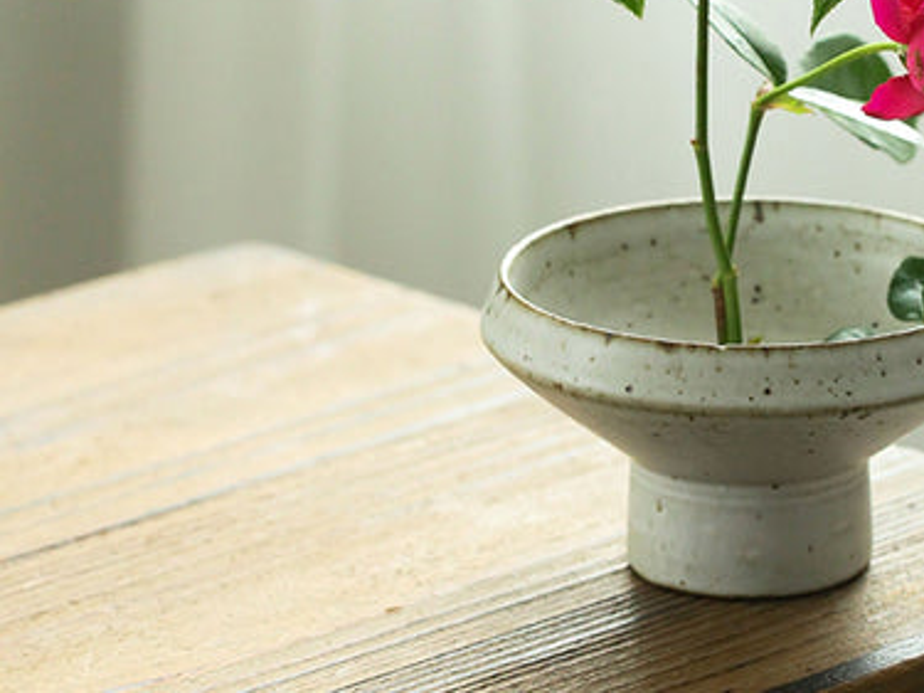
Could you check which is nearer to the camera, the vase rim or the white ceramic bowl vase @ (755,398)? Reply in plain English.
Checking the vase rim against the white ceramic bowl vase @ (755,398), the one with less depth is the white ceramic bowl vase.
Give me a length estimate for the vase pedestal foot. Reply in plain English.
At full length, the vase pedestal foot measures close to 0.085 m.
